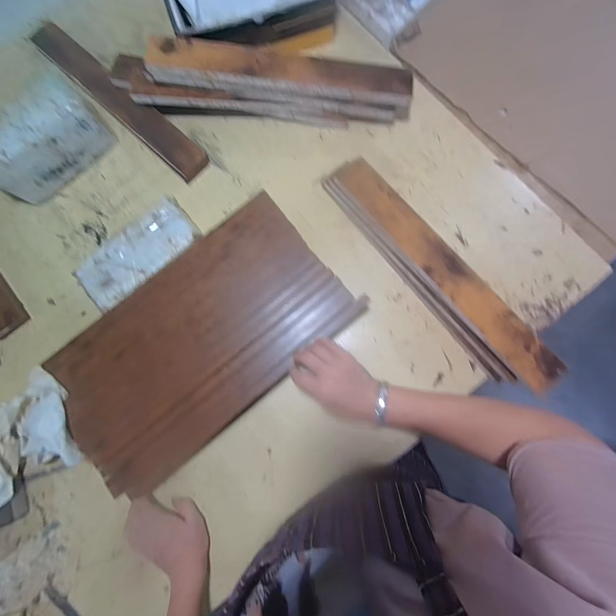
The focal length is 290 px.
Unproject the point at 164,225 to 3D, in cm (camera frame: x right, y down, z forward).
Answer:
(-24.4, -14.1, 49.5)

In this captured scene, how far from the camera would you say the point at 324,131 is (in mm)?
582

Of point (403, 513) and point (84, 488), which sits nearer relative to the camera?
point (403, 513)

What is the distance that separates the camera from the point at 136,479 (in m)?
0.43

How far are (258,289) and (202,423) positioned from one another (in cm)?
22.2

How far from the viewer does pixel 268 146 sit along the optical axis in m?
0.59

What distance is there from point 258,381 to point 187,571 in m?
0.29

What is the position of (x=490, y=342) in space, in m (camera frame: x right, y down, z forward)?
(0.279, 0.053, 0.446)

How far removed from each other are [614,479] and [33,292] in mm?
822

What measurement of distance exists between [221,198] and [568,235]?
2.144ft

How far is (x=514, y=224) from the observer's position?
539mm

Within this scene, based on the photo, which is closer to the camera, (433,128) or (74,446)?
(74,446)

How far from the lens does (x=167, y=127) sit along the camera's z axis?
55.0 cm

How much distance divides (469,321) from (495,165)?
32.9 cm

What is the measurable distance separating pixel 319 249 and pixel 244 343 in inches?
8.66

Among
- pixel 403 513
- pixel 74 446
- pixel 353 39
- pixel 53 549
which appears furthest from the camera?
pixel 353 39

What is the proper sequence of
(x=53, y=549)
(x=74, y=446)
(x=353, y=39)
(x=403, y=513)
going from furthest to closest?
(x=353, y=39) → (x=53, y=549) → (x=74, y=446) → (x=403, y=513)

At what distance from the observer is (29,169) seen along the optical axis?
1.657 ft

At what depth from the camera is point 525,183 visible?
553mm

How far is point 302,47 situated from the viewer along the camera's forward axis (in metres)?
0.62

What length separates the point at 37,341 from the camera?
530 mm

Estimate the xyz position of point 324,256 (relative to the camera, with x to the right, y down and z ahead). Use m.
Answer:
(0.031, -0.096, 0.541)

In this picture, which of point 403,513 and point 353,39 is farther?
point 353,39
